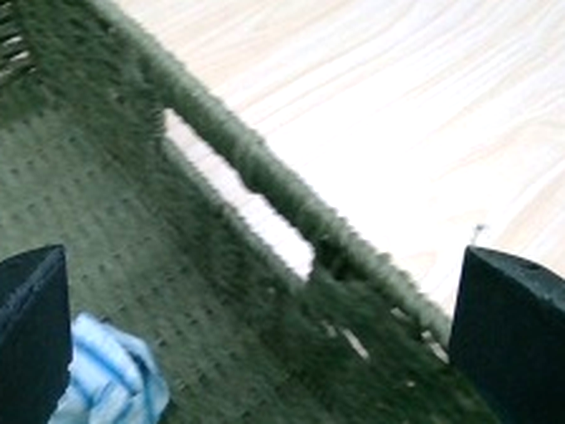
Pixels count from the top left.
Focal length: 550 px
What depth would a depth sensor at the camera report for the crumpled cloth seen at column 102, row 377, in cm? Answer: 17.0
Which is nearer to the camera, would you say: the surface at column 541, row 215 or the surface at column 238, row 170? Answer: surface at column 238, row 170
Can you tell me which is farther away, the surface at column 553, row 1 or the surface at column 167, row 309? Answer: surface at column 553, row 1
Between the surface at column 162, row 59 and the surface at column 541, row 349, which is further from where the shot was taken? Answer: surface at column 162, row 59
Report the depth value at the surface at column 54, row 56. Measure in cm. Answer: 26.3
